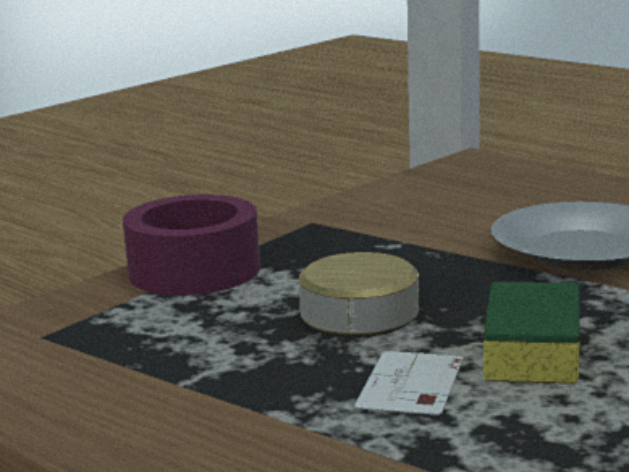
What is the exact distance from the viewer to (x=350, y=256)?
953 millimetres

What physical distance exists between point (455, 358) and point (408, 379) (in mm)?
44

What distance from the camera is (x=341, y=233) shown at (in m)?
1.112

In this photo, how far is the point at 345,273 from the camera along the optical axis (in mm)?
918

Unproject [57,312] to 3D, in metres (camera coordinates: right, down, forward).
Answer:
(-0.193, 0.057, 0.970)

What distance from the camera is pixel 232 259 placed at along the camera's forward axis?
0.994 m

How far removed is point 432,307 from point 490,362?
0.133 m

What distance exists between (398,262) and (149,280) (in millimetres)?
198

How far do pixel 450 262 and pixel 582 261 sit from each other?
0.353 feet

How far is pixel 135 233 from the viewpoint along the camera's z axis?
3.255ft

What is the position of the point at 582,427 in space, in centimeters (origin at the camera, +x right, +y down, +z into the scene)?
(15.7, 11.2, 75.7)

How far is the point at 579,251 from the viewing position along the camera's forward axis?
103.0 cm

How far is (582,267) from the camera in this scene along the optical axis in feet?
3.274

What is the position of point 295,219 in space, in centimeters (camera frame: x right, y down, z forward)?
(-1.7, -1.5, 115.7)

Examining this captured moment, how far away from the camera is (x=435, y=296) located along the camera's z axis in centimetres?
96.4

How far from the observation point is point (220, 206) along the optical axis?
3.461 feet
